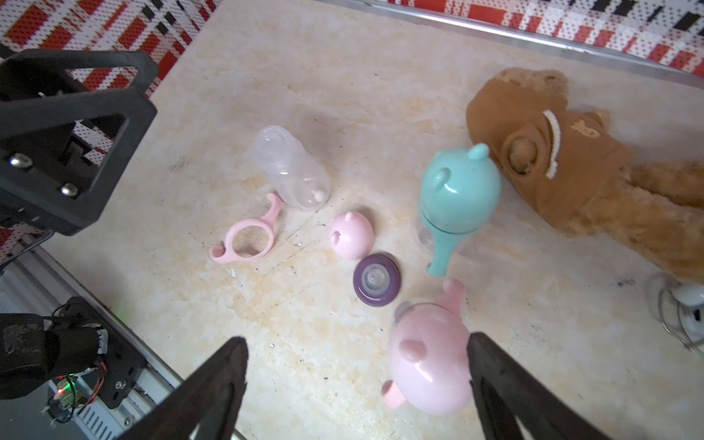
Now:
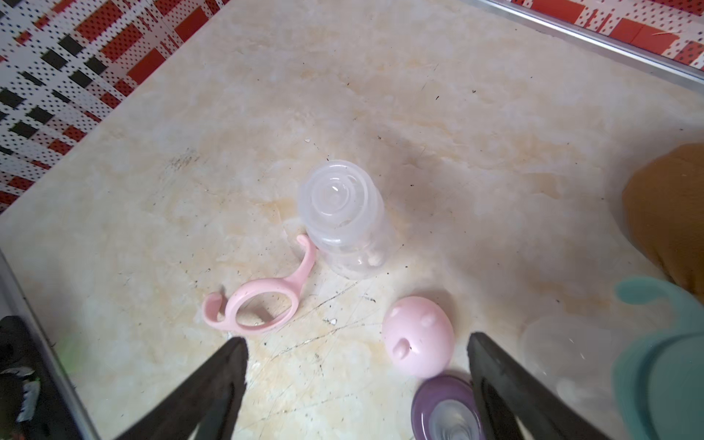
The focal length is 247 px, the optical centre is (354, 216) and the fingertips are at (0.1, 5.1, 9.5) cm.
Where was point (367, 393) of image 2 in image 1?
[326, 280]
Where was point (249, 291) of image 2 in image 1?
[238, 226]
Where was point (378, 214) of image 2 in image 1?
[302, 151]
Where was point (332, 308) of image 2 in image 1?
[298, 236]
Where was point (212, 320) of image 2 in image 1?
[217, 257]
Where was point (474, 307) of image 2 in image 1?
[387, 213]
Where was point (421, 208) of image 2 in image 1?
[348, 159]
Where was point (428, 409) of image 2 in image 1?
[360, 274]
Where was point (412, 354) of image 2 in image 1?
[342, 239]
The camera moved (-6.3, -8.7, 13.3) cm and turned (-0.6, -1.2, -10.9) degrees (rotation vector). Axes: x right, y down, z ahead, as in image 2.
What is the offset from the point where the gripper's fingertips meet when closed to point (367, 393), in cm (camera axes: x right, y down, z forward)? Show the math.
Match in image 1: (326, 280)
Lens distortion: small
Without the rotation = (326, 280) rotated by (0.6, 1.2, 10.9) degrees = (320, 271)
Parallax in y = 271 − 393 = -122 px
Pixels from centre = 271 − 216 = 55 px
Depth = (focal length × move down − pixels from centre × move ahead) / parallax = (247 × (-8.7) − 55 × 13.3) / (-122) = (-2148.9 − 731.5) / (-122) = -2880.4 / (-122) = 23.6 cm
Right of the camera ≈ 1.3 cm
Down from the camera ≈ 15.9 cm
From the fingertips = (right, down, depth) − fingertips = (1.3, 15.9, 23.6) − (0.1, 5.1, 9.5) = (1.2, 10.8, 14.1) cm
Between the fingers? no
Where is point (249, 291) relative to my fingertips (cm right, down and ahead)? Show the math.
Match in image 1: (238, 226)
Lens distortion: small
Without the rotation = (238, 226) rotated by (0.6, 1.2, 10.9) degrees = (245, 202)
Parallax in y = 202 − 291 = -89 px
Pixels from centre = 202 − 216 = -14 px
Depth = (focal length × move down − pixels from centre × move ahead) / parallax = (247 × (-8.7) − (-14) × 13.3) / (-89) = (-2148.9 − (-186.2)) / (-89) = -1962.7 / (-89) = 22.1 cm
Right of the camera ≈ -9.4 cm
Down from the camera ≈ 6.2 cm
From the fingertips = (right, down, depth) − fingertips = (-9.4, 6.2, 22.1) − (0.1, 5.1, 9.5) = (-9.5, 1.1, 12.6) cm
Between the fingers? no
